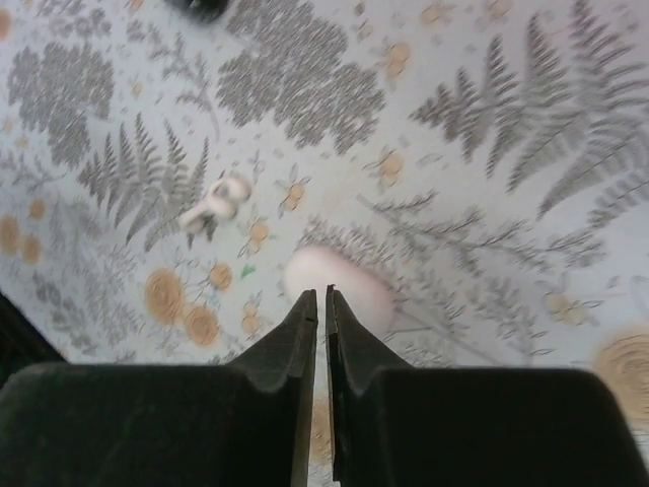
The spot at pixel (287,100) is 0.0 centimetres above the work surface.
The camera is 21.3 centimetres above the work surface.
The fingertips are 8.0 centimetres off the work surface.
